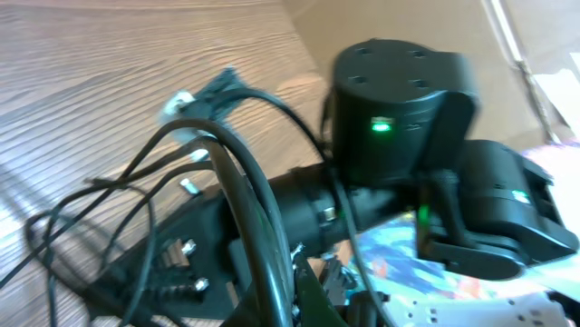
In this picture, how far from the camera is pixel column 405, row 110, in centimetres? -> 13.3 centimetres.
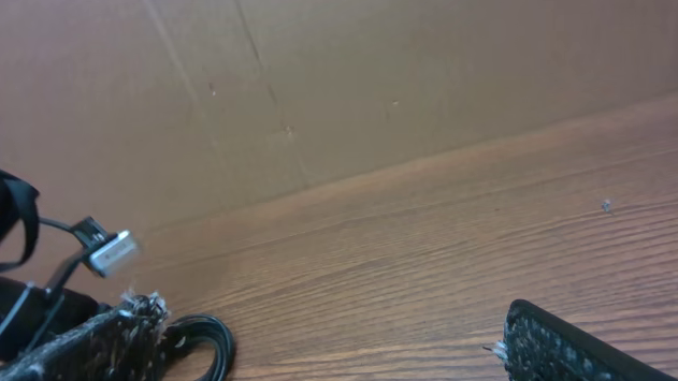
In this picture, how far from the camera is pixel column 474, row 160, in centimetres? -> 54.4 centimetres.
